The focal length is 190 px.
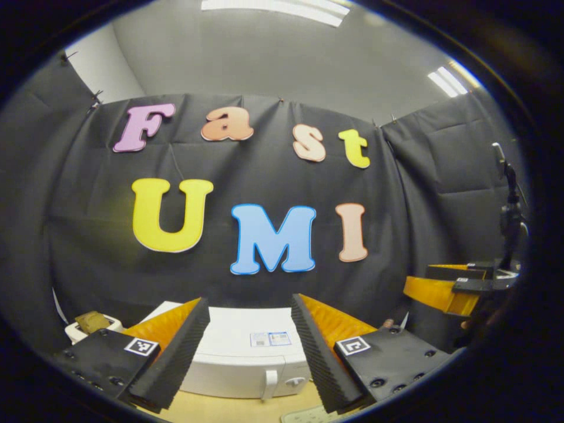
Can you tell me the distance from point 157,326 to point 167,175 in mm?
755

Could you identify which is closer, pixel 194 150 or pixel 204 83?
pixel 194 150

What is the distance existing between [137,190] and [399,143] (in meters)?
1.568

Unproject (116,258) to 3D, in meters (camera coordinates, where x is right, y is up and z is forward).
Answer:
(-0.631, -0.213, 0.493)

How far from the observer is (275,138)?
88.3cm

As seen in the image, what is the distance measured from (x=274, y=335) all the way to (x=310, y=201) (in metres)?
0.647

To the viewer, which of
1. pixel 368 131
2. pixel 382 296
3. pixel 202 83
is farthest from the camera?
pixel 202 83

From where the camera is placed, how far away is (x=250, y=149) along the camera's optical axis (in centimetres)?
82.1

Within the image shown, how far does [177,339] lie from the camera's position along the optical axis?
68 millimetres

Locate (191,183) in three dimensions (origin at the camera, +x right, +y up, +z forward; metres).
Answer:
(-0.364, 0.134, 0.689)

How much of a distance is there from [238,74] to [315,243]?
2369 mm

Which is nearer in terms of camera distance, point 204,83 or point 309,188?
point 309,188

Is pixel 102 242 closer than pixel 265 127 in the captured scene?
Yes

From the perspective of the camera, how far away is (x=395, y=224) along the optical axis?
3.103 feet

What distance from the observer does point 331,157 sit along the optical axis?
0.978m

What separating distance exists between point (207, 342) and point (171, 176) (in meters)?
0.698

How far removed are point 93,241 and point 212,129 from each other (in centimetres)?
79.9

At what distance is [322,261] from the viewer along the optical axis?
812 millimetres

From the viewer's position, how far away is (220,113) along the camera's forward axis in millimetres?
818

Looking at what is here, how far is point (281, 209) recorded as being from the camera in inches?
31.63

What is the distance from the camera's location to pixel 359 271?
85.5cm

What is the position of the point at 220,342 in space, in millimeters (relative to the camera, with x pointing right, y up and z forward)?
(-121, -335, 306)

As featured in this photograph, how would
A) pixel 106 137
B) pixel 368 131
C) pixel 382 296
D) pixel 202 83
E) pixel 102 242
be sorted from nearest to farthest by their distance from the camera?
pixel 102 242 < pixel 106 137 < pixel 382 296 < pixel 368 131 < pixel 202 83
